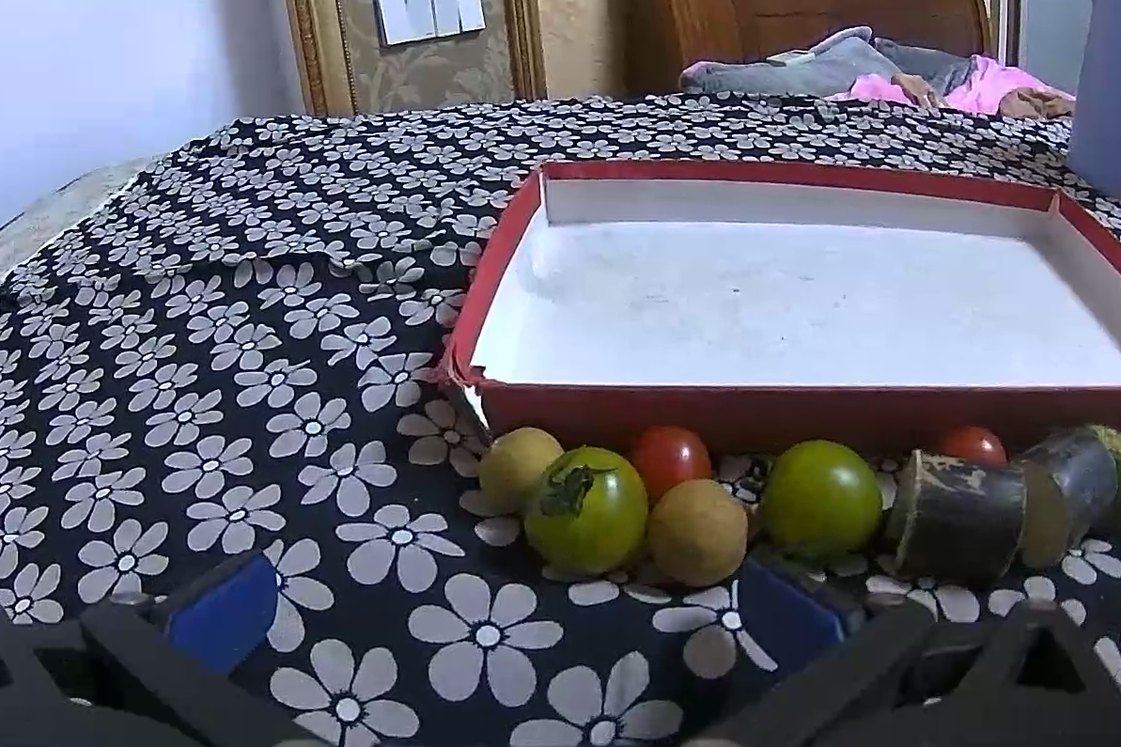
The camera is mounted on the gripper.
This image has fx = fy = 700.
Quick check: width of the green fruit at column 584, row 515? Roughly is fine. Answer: 3 cm.
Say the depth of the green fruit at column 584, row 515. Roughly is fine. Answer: 17 cm.
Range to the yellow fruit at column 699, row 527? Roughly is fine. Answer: 17 cm.
